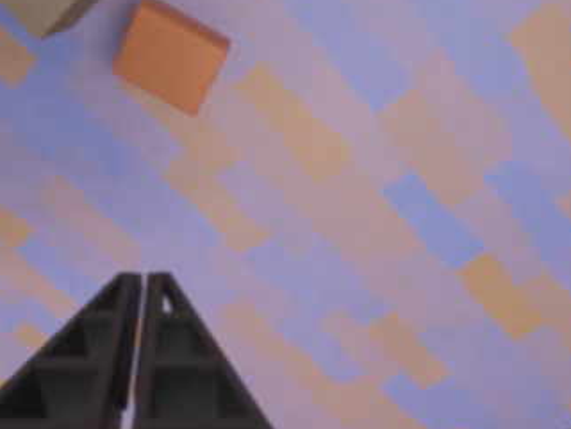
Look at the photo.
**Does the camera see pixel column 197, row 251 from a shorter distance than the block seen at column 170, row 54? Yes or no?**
no

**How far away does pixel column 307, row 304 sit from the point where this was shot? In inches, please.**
10.9 inches

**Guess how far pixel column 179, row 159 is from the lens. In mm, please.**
231 millimeters

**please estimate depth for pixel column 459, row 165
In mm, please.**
244 millimeters

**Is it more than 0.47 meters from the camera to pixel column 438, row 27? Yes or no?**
no

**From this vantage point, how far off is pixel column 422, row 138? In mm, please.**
237 millimeters

